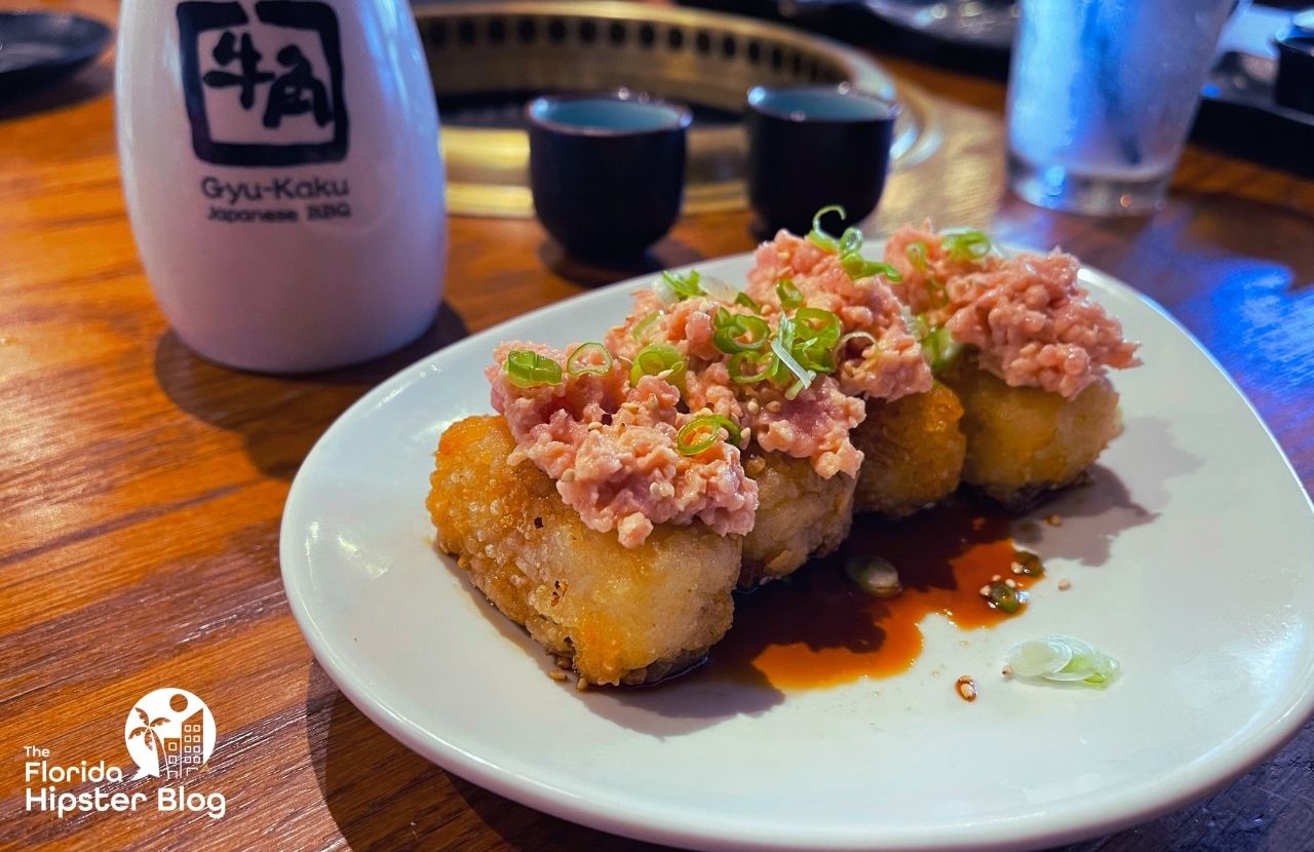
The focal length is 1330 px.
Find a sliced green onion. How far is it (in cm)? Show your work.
Location: (1064, 661)
Opposite edges: (1007, 654), (1121, 669)
Size in the image = sqrt((1121 - 1007)**2 + (669 - 654)**2) = 115 px
Physical size ~ 1.8 cm
Depth = focal length * physical size / size in the image = 1330 * 1.8 / 115 = 20.8 cm
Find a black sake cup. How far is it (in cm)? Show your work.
Location: (606, 171)
Opposite edges: (600, 94), (615, 259)
Size in the image = sqrt((615 - 600)**2 + (259 - 94)**2) = 166 px
Physical size ~ 4.3 cm
Depth = focal length * physical size / size in the image = 1330 * 4.3 / 166 = 34.5 cm
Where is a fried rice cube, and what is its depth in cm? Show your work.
Location: (577, 565)
Opposite edges: (432, 475), (708, 646)
Size in the image = sqrt((708 - 432)**2 + (646 - 475)**2) = 325 px
Physical size ~ 5.0 cm
Depth = focal length * physical size / size in the image = 1330 * 5.0 / 325 = 20.5 cm
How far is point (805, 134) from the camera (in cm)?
35.2
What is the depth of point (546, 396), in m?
0.214
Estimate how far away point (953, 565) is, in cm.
24.0
